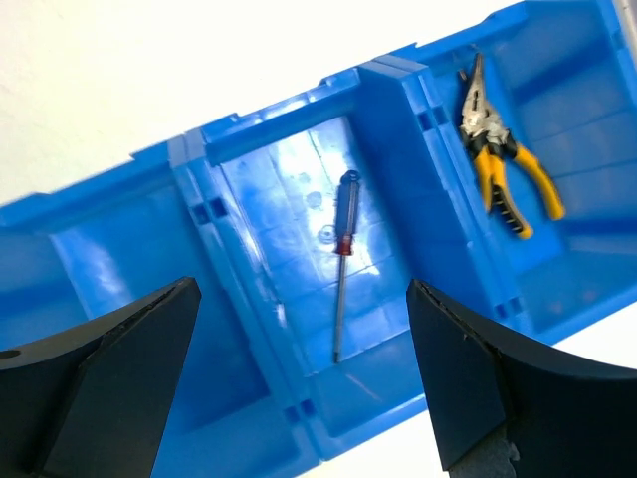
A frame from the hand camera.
Tell me how much farther the gripper must advance to line up with the pliers at 503,169. Give it in inches. Reply in plain English.
Answer:
It's 7.8 inches.
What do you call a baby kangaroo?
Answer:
A joey.
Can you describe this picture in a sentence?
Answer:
Two black gripper fingers are seen above a row of blue plastic bins on a white surface, with hand tools lying in some of the bins.
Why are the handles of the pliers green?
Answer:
They're yellow and black, not green.
